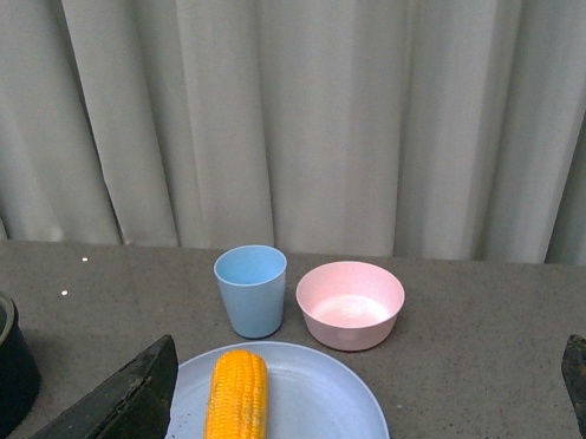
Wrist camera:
The depth of the corn seen at (236, 431) is 362 mm.
Out of the surface at (97, 398) and the surface at (69, 106), the one further from the camera is the surface at (69, 106).
The distance from the camera to the surface at (186, 141) comes out to 631 mm.
The surface at (448, 430) sits 403 mm from the camera.
The camera is separated from the surface at (520, 18) by 534 mm.
The image puts the surface at (221, 132) at a depth of 593 mm.
Seen from the camera, the surface at (300, 292) lies at a depth of 533 mm.
